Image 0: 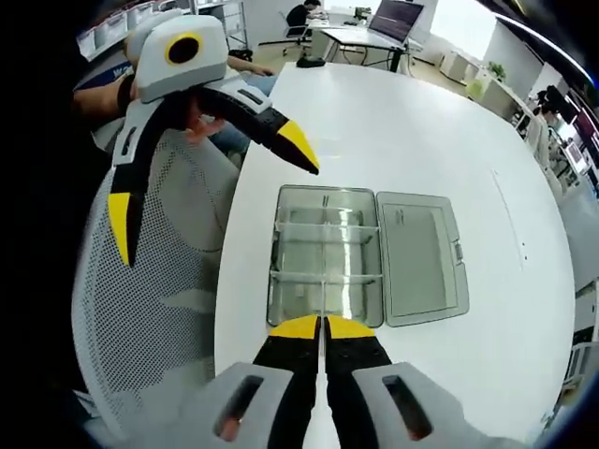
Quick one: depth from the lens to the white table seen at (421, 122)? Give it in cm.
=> 39.3 centimeters
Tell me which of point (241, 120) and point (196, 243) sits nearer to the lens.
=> Point (241, 120)
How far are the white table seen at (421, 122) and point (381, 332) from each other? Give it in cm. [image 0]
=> 47.5 centimeters
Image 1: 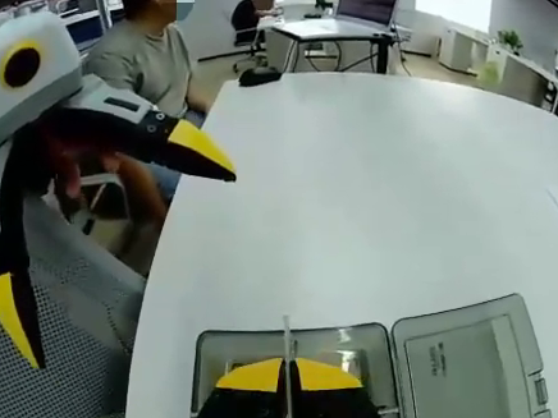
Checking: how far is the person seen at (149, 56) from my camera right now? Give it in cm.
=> 64.0 centimeters
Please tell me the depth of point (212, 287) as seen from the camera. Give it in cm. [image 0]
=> 25.3 centimeters
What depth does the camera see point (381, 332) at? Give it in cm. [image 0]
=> 21.0 centimeters
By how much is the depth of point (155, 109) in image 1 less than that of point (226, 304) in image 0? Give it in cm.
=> 6.7 centimeters
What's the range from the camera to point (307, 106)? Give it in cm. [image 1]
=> 46.5 centimeters
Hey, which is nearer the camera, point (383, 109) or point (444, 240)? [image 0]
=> Point (444, 240)
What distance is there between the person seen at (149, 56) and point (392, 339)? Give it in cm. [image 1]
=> 86.1 centimeters
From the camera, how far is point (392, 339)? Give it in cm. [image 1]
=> 14.1 centimeters
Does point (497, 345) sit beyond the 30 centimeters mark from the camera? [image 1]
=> No
